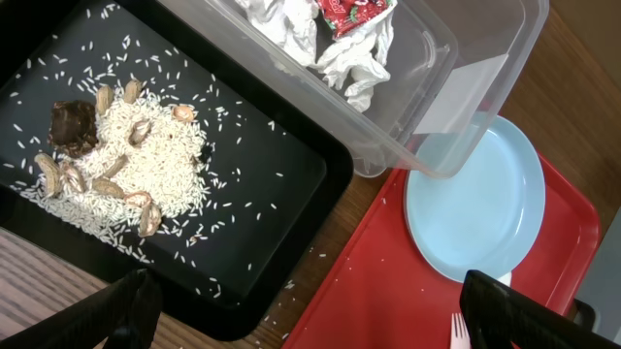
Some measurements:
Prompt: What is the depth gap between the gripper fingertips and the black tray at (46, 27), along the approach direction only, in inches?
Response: ~7.6 in

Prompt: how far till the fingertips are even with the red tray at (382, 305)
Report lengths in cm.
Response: ~16.2 cm

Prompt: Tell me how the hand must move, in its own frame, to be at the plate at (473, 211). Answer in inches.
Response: right 7.2 in, down 4.7 in, forward 9.0 in

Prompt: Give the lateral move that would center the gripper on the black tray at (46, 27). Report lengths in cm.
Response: left 20.2 cm

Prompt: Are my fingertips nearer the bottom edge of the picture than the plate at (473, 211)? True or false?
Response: true

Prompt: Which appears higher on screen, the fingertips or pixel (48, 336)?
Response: the fingertips

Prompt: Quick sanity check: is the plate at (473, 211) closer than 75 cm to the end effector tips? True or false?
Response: true

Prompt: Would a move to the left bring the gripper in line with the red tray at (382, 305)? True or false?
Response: false

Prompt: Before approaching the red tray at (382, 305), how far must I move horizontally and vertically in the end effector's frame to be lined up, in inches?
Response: right 2.9 in, down 7.6 in

